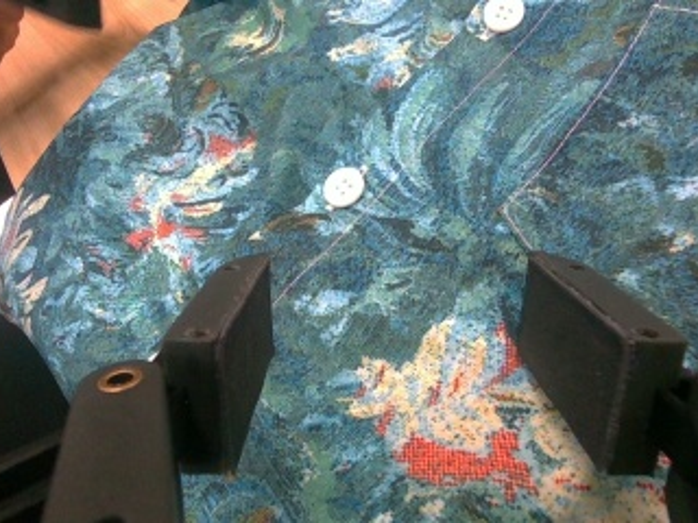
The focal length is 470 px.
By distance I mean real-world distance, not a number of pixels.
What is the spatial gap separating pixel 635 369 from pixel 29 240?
8.29 inches

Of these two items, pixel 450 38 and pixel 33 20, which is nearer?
pixel 450 38

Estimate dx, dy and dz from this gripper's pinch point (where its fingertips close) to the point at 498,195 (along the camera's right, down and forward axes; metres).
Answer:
(0.031, -0.027, 0.017)

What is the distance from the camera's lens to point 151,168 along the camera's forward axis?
0.608 feet

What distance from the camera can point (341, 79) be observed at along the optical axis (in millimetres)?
177

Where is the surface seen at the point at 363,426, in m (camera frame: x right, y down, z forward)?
(0.003, 0.035, 0.099)

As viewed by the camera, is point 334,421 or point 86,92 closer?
point 334,421

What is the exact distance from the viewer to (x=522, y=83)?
15.1cm

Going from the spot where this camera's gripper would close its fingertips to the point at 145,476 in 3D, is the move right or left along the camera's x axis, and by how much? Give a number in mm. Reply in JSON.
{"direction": "left", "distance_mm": 33}

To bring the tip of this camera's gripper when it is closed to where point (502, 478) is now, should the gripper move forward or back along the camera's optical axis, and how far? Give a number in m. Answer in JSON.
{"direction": "back", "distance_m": 0.025}

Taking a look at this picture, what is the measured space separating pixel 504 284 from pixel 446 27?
107 mm

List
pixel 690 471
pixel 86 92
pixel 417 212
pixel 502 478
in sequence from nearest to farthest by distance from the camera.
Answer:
pixel 690 471 → pixel 502 478 → pixel 417 212 → pixel 86 92

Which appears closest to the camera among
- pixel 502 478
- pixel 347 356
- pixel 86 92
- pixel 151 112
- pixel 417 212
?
pixel 502 478

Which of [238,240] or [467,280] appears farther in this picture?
[238,240]

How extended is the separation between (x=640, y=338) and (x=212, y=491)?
0.090 meters

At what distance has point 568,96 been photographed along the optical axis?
0.471 ft

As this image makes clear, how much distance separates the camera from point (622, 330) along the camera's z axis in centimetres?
6.9

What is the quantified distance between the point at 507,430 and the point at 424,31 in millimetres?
142

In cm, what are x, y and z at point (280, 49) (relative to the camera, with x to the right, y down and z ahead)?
(-2.8, -8.8, 19.7)

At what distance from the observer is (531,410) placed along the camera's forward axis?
91mm

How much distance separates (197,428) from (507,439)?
2.25 inches

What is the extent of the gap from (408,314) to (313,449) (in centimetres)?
3.9

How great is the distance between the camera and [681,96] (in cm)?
11.9

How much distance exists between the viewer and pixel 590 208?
11.6 centimetres

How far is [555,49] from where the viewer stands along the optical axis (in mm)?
151

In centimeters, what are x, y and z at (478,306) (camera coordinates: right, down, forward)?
(3.0, 1.0, 11.0)

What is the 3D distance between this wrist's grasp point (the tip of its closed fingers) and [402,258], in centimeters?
2.1
